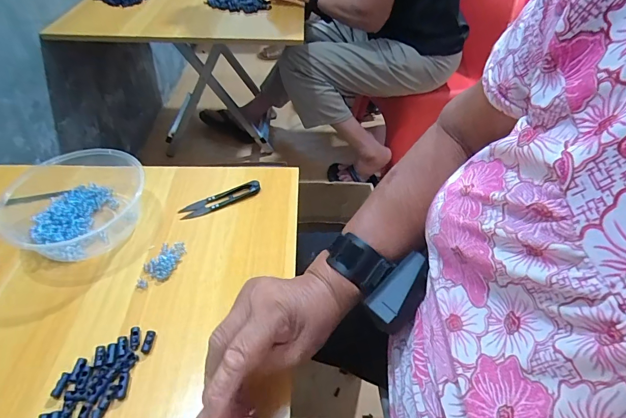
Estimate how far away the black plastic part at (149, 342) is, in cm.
34.0
